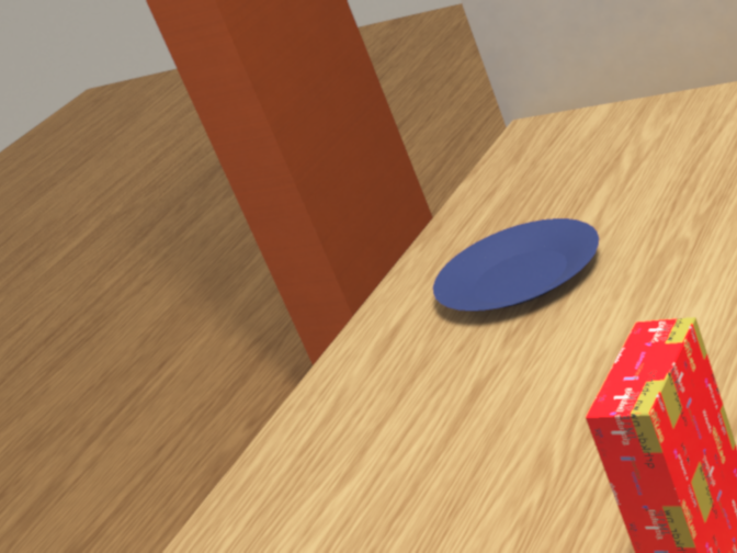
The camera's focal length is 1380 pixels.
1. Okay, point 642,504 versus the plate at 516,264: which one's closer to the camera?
That's point 642,504.
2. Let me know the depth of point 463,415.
Maybe 1.13 m.
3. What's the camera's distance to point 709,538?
Around 0.77 m.
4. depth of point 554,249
Maybe 1.32 m.
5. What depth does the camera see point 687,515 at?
Looks like 0.74 m.
